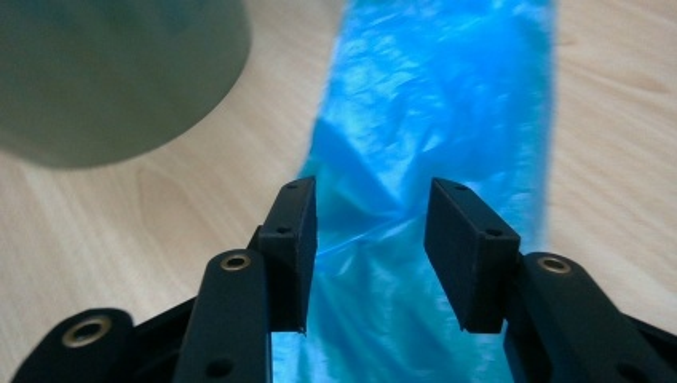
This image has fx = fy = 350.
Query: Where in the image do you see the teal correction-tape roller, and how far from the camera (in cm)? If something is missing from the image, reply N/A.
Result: N/A
Query: Tell me how far into the scene the blue bag at (431, 160) sits, measured from the camera. I need it in cm. Tell me briefly. If something is missing from the image, reply N/A.
Result: 16.3cm or so.
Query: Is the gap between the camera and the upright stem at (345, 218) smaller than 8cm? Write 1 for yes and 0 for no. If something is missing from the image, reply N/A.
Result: N/A
